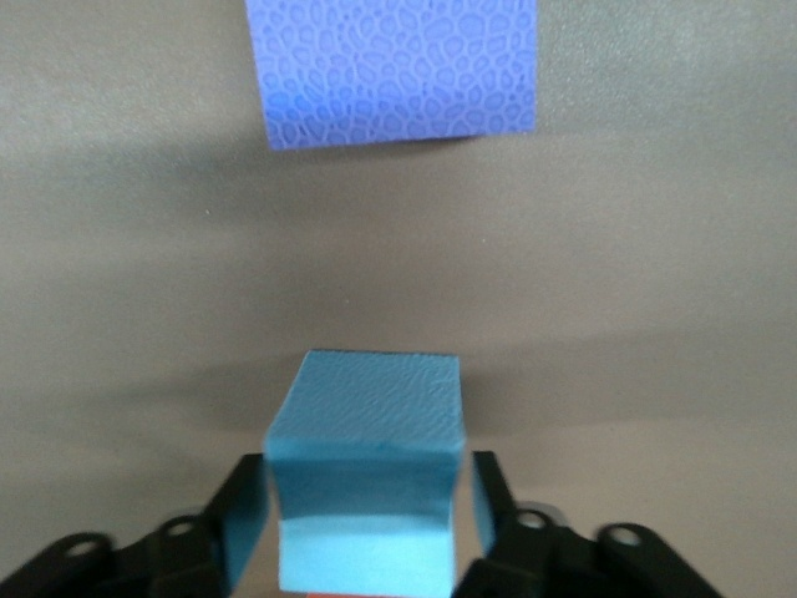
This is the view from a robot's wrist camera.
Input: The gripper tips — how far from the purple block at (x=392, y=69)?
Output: 0.126 meters.
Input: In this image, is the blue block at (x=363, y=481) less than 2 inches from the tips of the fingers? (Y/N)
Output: Y.
